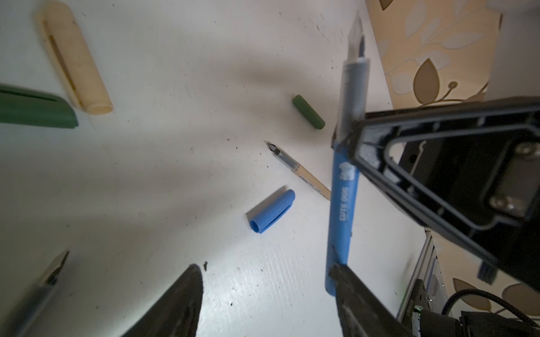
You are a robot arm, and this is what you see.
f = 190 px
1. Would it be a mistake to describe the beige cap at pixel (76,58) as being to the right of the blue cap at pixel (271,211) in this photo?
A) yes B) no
A
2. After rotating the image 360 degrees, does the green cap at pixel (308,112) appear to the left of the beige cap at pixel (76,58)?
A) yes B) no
B
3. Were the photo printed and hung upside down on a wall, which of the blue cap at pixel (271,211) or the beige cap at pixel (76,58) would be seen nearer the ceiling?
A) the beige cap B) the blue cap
B
